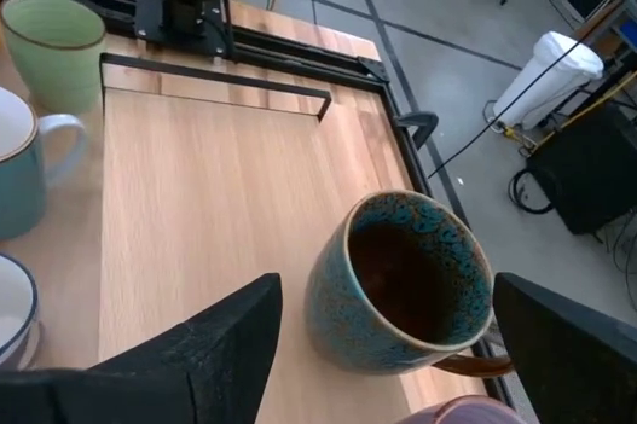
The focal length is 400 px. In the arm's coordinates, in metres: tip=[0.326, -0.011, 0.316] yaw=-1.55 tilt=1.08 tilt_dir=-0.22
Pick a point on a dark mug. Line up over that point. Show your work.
Dark mug: at (400, 279)
Going straight down, the gripper lands at: (251, 421)
Error right in the image ≈ 0.083 m
Error up in the image ≈ 0.092 m
Image right, in the arm's axes = (cos(yaw), sin(yaw)) = (cos(-1.55), sin(-1.55)) = (0.021, -1.000)
Image up, in the arm's axes = (-sin(yaw), cos(yaw)) = (1.000, 0.021)
Move = error right * image right + error up * image up = 0.083 * (0.021, -1.000) + 0.092 * (1.000, 0.021) = (0.094, -0.081) m
Target = tip + move = (0.326, -0.011) + (0.094, -0.081) = (0.420, -0.092) m
Length of the move = sqrt(0.094^2 + (-0.081)^2) = 0.124 m
Already lined up (within 0.02 m)? 0.124 >= 0.02, so no
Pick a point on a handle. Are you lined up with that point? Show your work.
Handle: at (53, 121)
Going straight down, the gripper lands at: (251, 421)
Error right in the image ≈ -0.206 m
Error up in the image ≈ 0.225 m
Image right, in the arm's axes = (cos(yaw), sin(yaw)) = (cos(-1.55), sin(-1.55)) = (0.021, -1.000)
Image up, in the arm's axes = (-sin(yaw), cos(yaw)) = (1.000, 0.021)
Move = error right * image right + error up * image up = -0.206 * (0.021, -1.000) + 0.225 * (1.000, 0.021) = (0.221, 0.211) m
Target = tip + move = (0.326, -0.011) + (0.221, 0.211) = (0.547, 0.200) m
Length of the move = sqrt(0.221^2 + 0.211^2) = 0.306 m
Lined up (within 0.02 m)? 0.306 >= 0.02, so no
